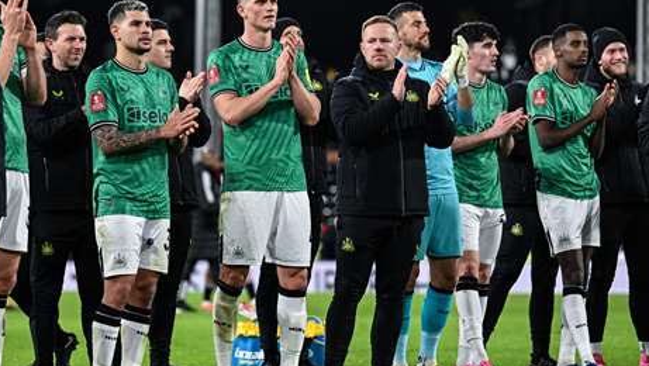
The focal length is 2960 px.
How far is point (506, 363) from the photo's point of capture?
21.2m

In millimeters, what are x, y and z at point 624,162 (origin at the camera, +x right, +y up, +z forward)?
(2053, 140, 20319)

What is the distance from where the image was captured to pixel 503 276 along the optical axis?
20092mm

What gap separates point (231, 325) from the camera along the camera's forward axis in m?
16.1

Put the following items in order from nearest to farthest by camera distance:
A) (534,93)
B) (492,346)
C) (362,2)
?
(534,93) → (492,346) → (362,2)

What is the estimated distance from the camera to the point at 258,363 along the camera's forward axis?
20.1m

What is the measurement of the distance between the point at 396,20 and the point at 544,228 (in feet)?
8.13

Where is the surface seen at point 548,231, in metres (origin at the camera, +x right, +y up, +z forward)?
(1.45, -0.31, 19.16)

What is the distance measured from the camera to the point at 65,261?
659 inches

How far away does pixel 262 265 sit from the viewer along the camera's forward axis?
19.7m

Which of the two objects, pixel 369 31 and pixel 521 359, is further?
pixel 521 359

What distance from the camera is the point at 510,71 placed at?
49.2m

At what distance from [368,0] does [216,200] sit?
63.0ft

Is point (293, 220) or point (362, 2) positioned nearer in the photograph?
point (293, 220)

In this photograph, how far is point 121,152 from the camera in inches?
600

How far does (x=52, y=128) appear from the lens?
1631 cm

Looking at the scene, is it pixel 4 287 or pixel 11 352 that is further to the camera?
pixel 11 352

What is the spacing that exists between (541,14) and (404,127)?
113ft

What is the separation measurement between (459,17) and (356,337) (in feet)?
86.0

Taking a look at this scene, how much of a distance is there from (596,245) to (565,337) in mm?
632

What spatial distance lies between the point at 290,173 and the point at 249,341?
4240 millimetres

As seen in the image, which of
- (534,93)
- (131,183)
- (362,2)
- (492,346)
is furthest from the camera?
(362,2)

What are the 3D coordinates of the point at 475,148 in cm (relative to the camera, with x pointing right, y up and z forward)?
(94, 22, 1860)
